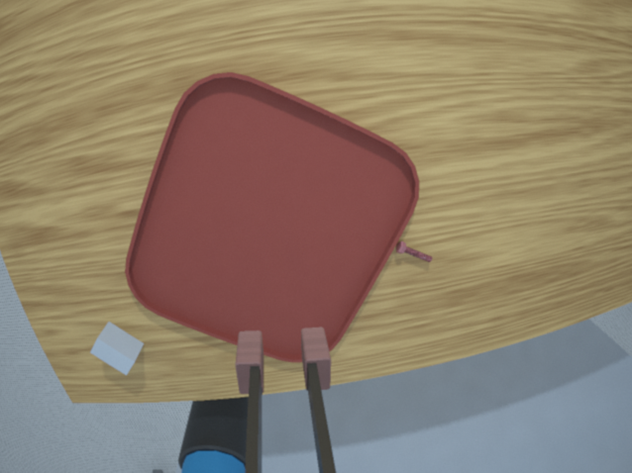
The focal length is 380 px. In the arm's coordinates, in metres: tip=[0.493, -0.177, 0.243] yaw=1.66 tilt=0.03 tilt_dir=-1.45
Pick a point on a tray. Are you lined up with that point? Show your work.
Tray: at (266, 216)
Where the gripper would land: (281, 219)
Error right in the picture ≈ -0.011 m
Error up in the picture ≈ 0.003 m
Picture right, in the arm's axes = (cos(yaw), sin(yaw)) = (cos(1.66), sin(1.66)) = (-0.089, 0.996)
Picture up, in the arm's axes = (-sin(yaw), cos(yaw)) = (-0.996, -0.089)
Move = error right × picture right + error up × picture up = -0.011 × (-0.089, 0.996) + 0.003 × (-0.996, -0.089) = (-0.002, -0.011) m
New position = tip + move = (0.493, -0.177) + (-0.002, -0.011) = (0.491, -0.188) m
Distance to move = √((-0.002)² + (-0.011)²) = 0.011 m
Lined up (within 0.02 m)? 0.011 < 0.02, so yes
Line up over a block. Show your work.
Block: at (117, 347)
Where the gripper would land: (281, 219)
Error right in the picture ≈ -0.158 m
Error up in the picture ≈ -0.109 m
Picture right, in the arm's axes = (cos(yaw), sin(yaw)) = (cos(1.66), sin(1.66)) = (-0.089, 0.996)
Picture up, in the arm's axes = (-sin(yaw), cos(yaw)) = (-0.996, -0.089)
Move = error right × picture right + error up × picture up = -0.158 × (-0.089, 0.996) + (-0.109) × (-0.996, -0.089) = (0.123, -0.148) m
New position = tip + move = (0.493, -0.177) + (0.123, -0.148) = (0.616, -0.325) m
Distance to move = √(0.123² + (-0.148)²) = 0.192 m
Lined up already (within 0.02 m)? 0.192 ≥ 0.02, so no
